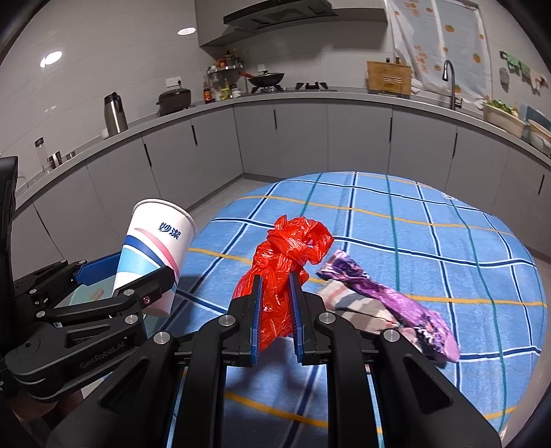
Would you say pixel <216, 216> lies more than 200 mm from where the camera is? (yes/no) yes
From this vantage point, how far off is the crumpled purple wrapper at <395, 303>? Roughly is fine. about 175 mm
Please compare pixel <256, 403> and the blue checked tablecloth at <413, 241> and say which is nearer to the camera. pixel <256, 403>
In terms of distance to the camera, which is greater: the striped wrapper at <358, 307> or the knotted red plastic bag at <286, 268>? the striped wrapper
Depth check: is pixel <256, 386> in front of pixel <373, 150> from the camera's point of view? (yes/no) yes
